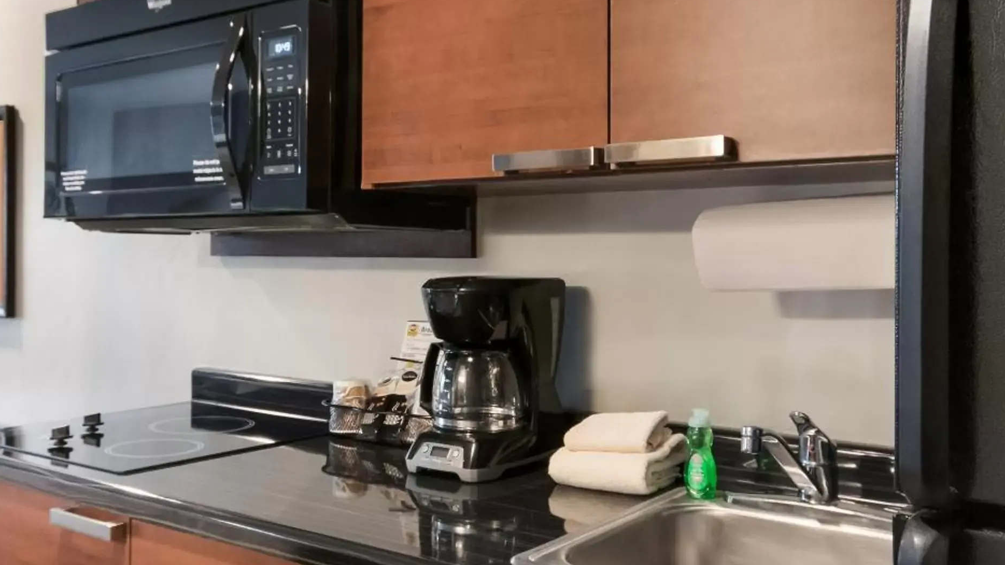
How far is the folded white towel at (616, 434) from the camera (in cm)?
156.7
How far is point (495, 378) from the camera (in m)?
1.71
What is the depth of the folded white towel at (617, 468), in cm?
153.2
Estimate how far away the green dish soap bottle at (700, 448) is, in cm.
152.1
